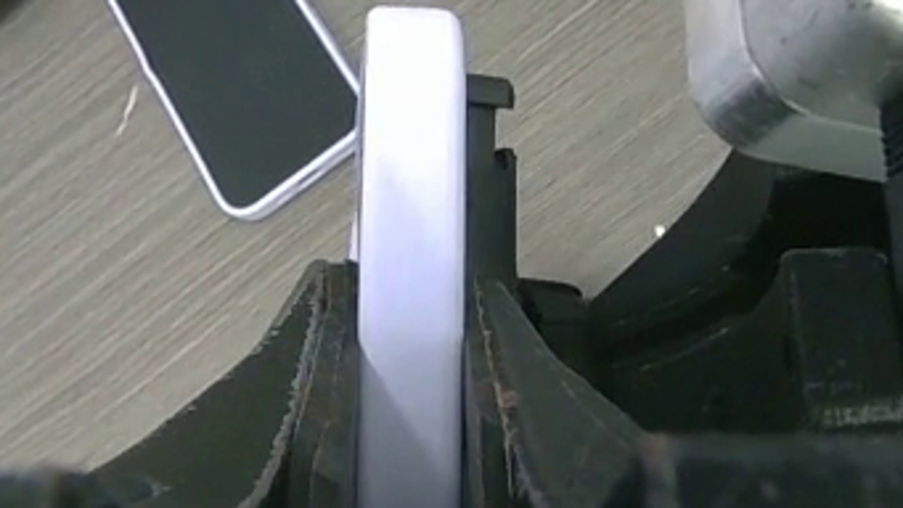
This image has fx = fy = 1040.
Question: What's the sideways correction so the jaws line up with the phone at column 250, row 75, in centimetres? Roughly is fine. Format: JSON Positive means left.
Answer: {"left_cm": 7}

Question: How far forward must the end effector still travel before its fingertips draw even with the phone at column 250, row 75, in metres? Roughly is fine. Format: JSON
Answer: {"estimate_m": 0.23}

